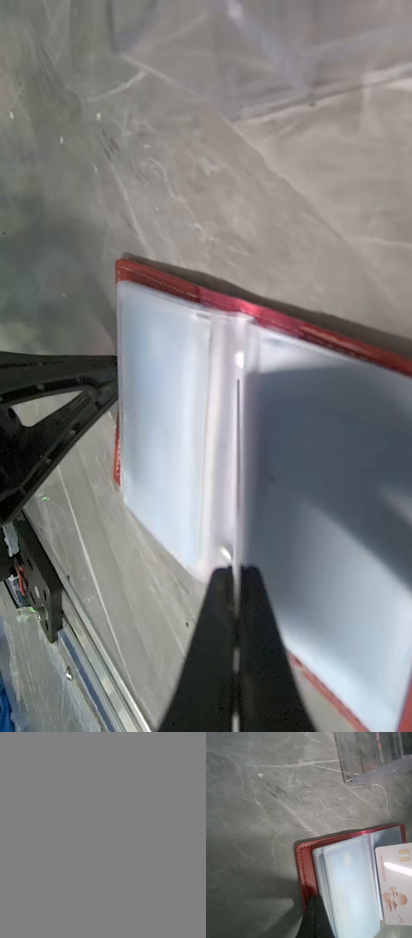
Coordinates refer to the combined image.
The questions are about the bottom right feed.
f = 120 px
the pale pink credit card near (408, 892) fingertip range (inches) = 3.9
